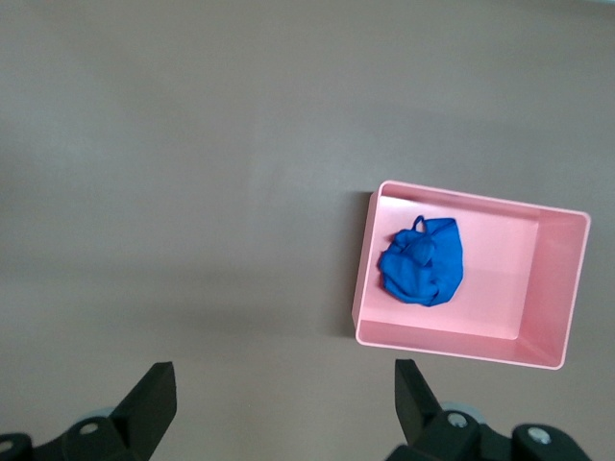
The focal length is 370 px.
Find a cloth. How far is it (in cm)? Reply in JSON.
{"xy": [421, 264], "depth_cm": 60.2}
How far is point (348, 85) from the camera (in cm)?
62.2
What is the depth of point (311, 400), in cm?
65.5
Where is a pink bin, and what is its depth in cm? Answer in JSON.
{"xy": [506, 314], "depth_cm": 65.7}
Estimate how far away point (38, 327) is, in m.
0.63
